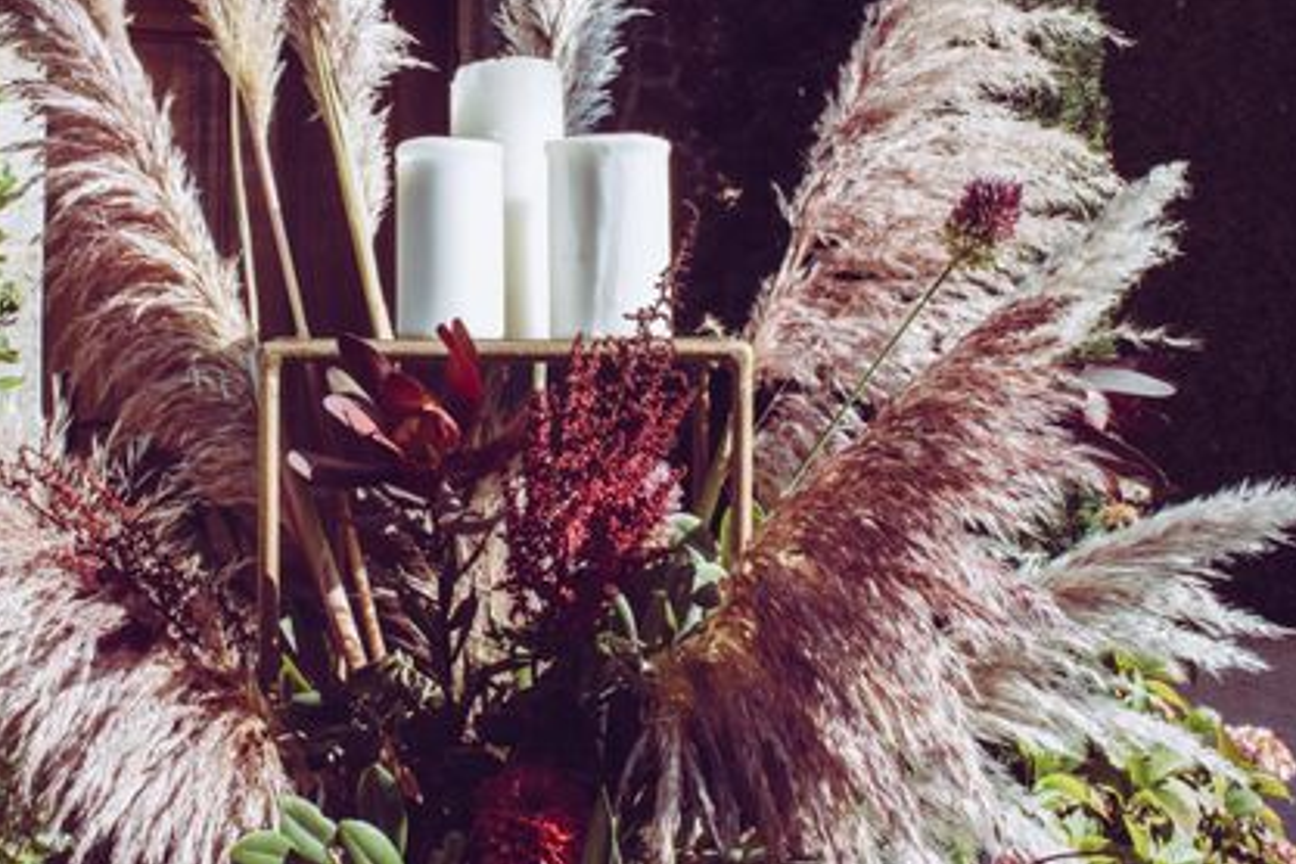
the white pillar candle located at (526, 191) span ... 21 centimetres
the metal frame located at (436, 352) measured width ... 33 centimetres
the white pillar candle located at (526, 191) width ... 7 centimetres
